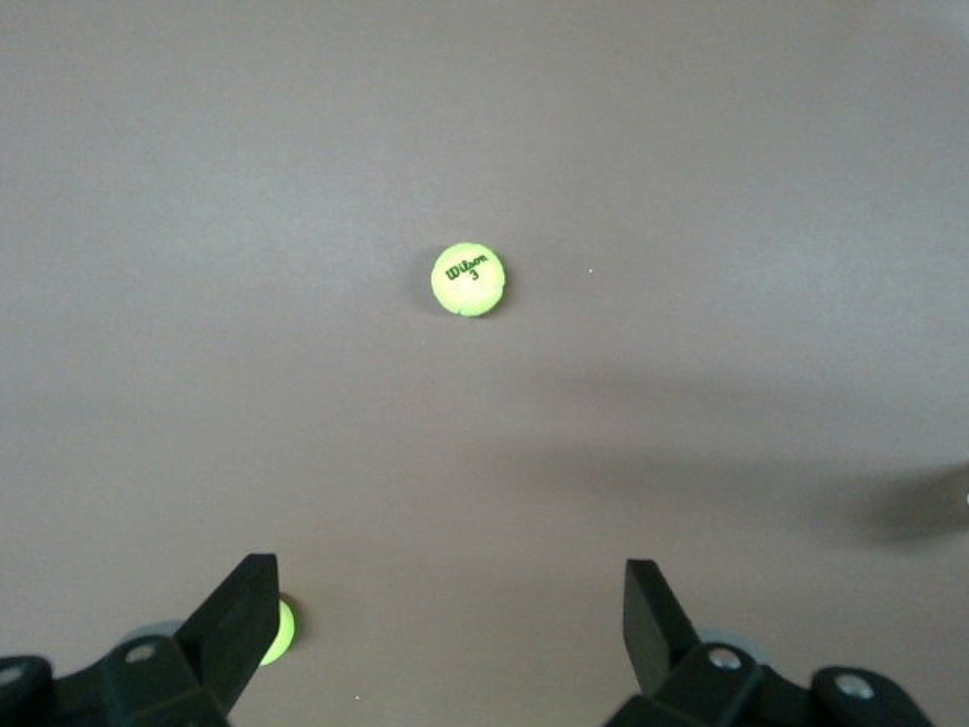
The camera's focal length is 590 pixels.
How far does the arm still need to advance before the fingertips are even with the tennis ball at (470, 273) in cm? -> 37.6 cm
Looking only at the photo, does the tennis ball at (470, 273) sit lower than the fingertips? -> No
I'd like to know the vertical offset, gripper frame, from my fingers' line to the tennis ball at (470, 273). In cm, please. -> Up by 11.7 cm
